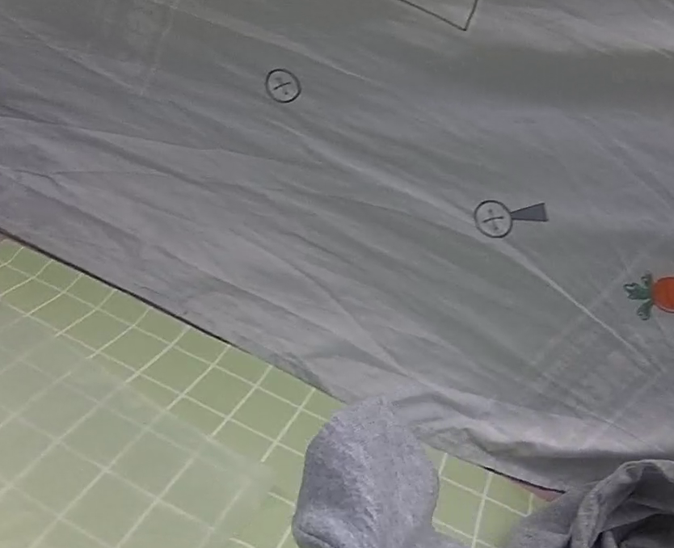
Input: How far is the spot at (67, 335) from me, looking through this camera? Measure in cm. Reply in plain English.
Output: The spot at (67, 335) is at a depth of 44.0 centimetres.
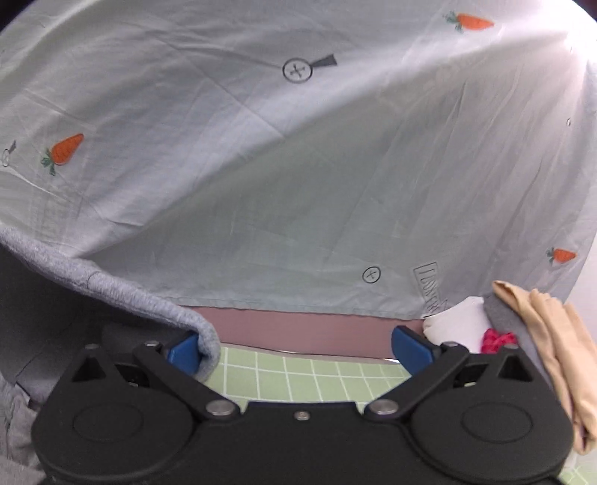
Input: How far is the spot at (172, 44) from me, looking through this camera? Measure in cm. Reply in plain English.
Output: The spot at (172, 44) is at a depth of 18.7 centimetres.
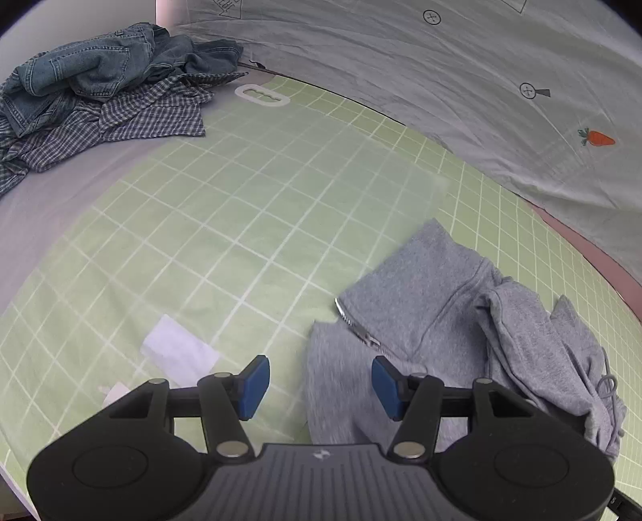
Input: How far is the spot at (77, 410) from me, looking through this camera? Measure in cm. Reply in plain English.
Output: The spot at (77, 410) is at a depth of 16.9 centimetres.
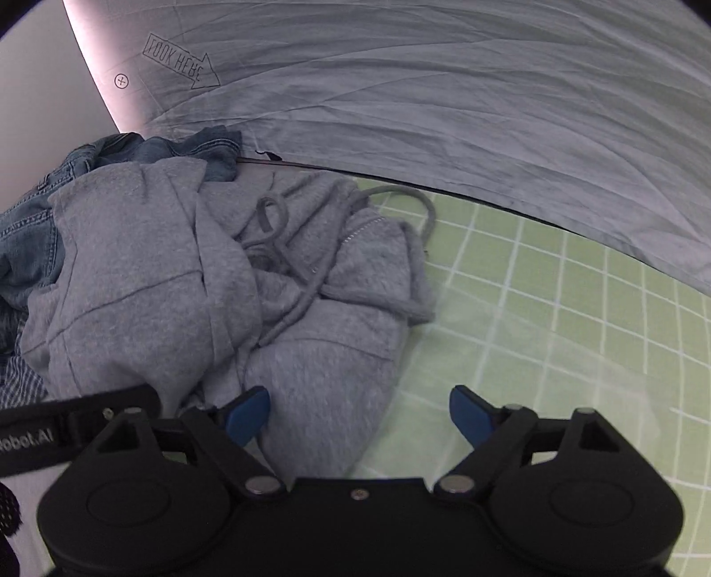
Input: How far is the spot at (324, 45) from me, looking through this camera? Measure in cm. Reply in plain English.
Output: The spot at (324, 45) is at a depth of 27.3 centimetres.
